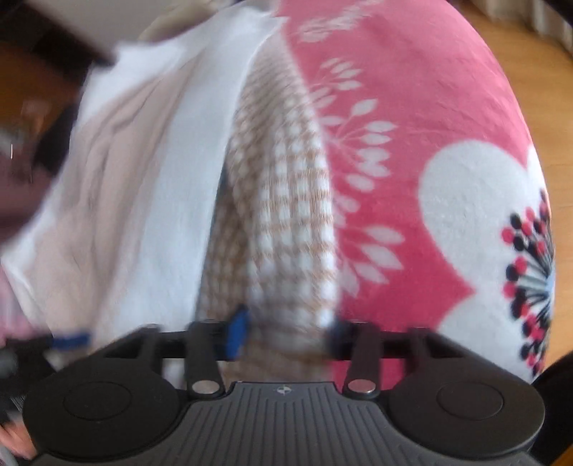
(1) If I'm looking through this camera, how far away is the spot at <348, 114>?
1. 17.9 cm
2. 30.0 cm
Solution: 1. 17.9 cm
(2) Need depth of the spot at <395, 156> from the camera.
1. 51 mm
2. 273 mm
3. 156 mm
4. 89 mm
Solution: 3. 156 mm
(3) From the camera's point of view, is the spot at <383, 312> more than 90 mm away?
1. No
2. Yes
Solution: 2. Yes
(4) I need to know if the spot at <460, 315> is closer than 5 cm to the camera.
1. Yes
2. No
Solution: 2. No
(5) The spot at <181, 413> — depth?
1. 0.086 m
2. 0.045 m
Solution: 2. 0.045 m
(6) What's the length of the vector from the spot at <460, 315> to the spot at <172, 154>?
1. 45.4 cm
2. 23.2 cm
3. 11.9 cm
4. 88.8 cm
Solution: 2. 23.2 cm
